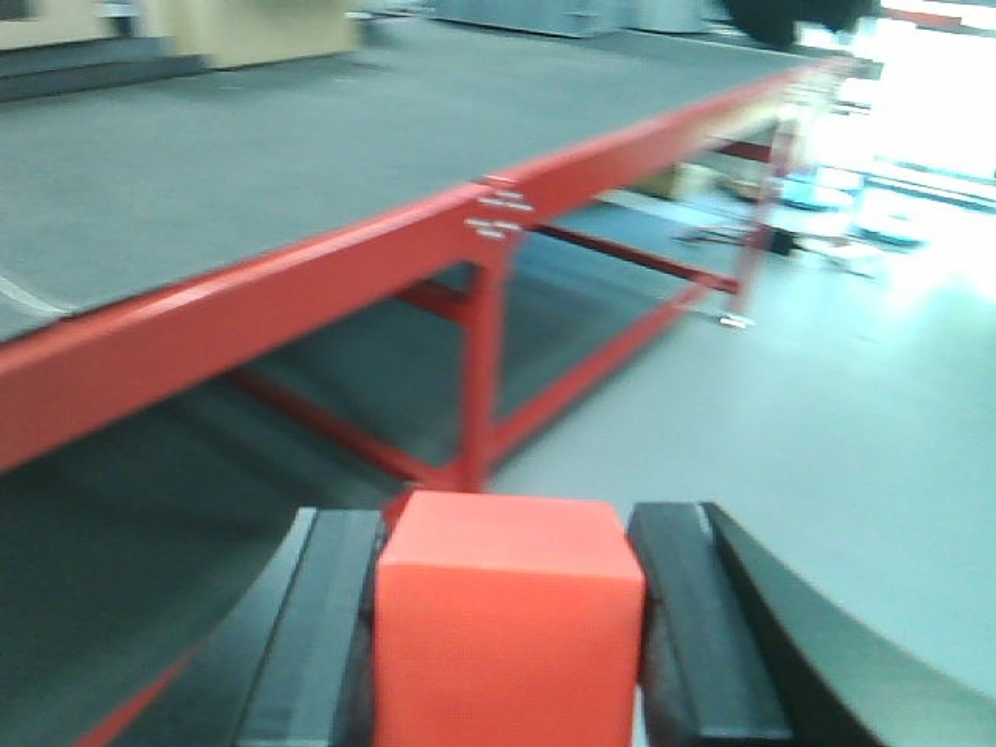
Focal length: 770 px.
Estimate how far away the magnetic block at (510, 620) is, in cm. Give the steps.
Actual size ≈ 3.4 cm
Opposite edges: (377, 619), (640, 621)
Apparent size = √((640 - 377)² + (621 - 619)²) = 263 px
Depth = focal length · actual size / apparent size = 770 · 3.4 / 263 = 10.0 cm
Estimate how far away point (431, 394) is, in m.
1.969
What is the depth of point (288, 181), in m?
1.052
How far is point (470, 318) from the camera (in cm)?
120.2
